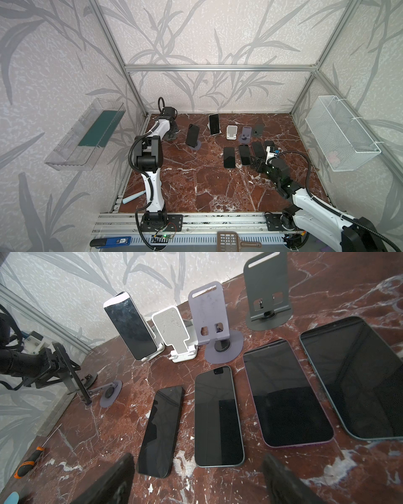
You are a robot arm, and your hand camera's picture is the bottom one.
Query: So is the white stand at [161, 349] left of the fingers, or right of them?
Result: Left
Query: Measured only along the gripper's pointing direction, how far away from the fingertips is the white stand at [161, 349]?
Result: 318 millimeters
